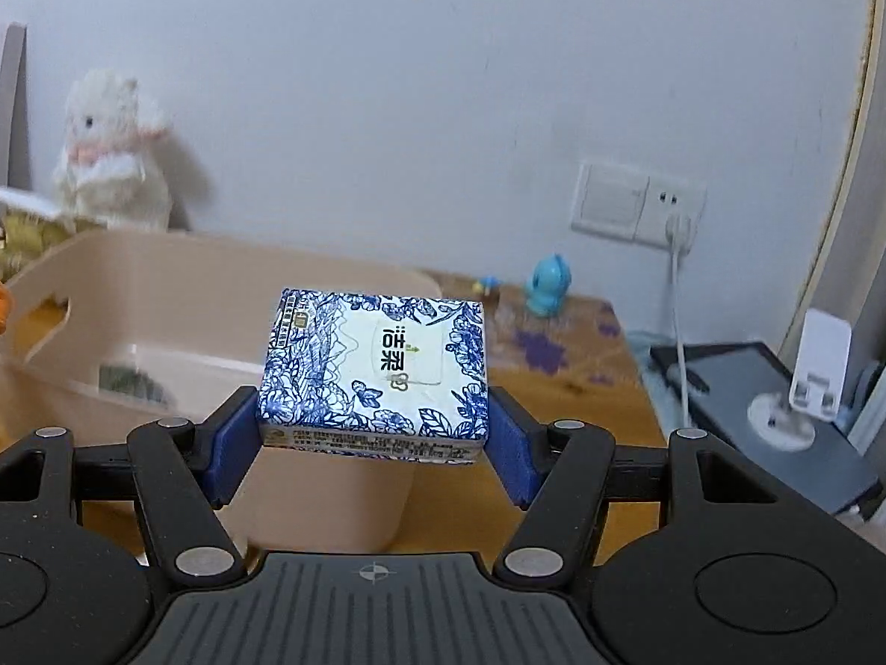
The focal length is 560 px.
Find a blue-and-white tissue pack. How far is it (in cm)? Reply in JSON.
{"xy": [376, 366], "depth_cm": 13.4}
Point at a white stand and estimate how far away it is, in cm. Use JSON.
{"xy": [810, 380], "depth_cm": 43.0}
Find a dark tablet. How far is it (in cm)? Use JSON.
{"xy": [742, 380], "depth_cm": 56.9}
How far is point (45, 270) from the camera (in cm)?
36.2
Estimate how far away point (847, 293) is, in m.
0.59
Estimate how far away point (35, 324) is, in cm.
48.1
